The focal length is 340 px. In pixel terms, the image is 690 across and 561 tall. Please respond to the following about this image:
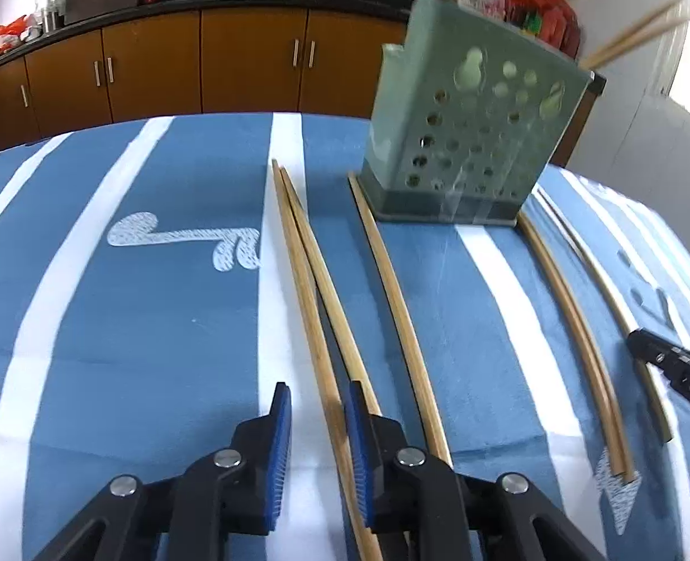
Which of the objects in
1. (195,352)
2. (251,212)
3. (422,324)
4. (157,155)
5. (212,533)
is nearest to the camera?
(212,533)

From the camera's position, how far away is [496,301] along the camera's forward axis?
18.9cm

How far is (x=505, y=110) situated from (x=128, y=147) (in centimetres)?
29.7

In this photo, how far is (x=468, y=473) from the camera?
118 millimetres

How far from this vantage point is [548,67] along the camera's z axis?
0.148m

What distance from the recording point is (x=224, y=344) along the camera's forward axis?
0.458 feet

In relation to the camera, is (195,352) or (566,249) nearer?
(195,352)

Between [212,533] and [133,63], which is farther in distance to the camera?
[133,63]

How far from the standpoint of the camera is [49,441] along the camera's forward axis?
3.49 inches

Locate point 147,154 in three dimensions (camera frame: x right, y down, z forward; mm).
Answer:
(-163, -110, 241)

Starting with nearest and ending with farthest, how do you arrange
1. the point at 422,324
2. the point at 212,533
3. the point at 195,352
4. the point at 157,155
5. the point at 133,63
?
1. the point at 212,533
2. the point at 195,352
3. the point at 422,324
4. the point at 157,155
5. the point at 133,63

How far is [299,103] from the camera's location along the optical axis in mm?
1215

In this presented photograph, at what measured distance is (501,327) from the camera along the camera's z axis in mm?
175

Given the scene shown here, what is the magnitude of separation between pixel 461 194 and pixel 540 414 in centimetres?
14.6

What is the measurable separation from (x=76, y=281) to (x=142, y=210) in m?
0.067

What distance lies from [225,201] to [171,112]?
1224 millimetres

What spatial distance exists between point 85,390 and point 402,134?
20.3 cm

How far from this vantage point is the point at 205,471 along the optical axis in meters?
0.064

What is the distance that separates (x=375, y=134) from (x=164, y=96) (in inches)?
48.83

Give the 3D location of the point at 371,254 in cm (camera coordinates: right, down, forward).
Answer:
(1.5, -1.5, 19.6)

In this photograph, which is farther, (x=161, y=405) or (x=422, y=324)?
(x=422, y=324)

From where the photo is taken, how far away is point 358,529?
96 millimetres

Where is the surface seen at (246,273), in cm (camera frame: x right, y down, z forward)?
(-5.0, -0.4, 17.0)
